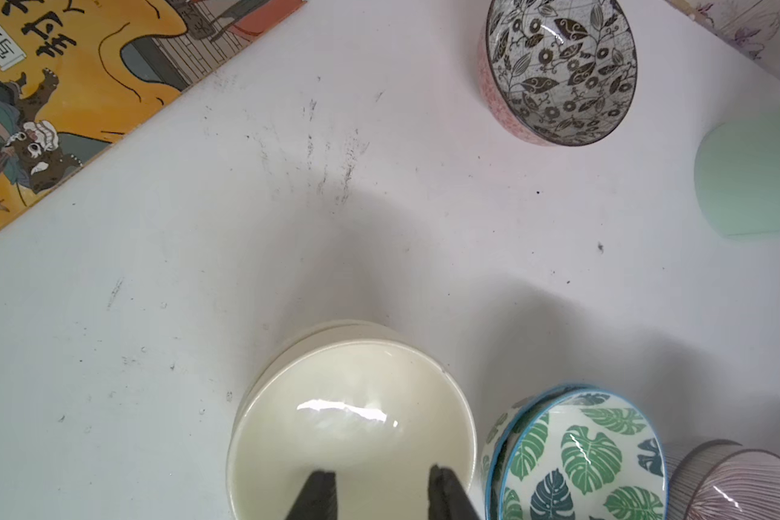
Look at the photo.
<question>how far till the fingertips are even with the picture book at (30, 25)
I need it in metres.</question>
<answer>0.191</answer>
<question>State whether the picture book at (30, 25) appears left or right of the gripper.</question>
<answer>left</answer>
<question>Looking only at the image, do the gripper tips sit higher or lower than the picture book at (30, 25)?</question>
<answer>lower</answer>
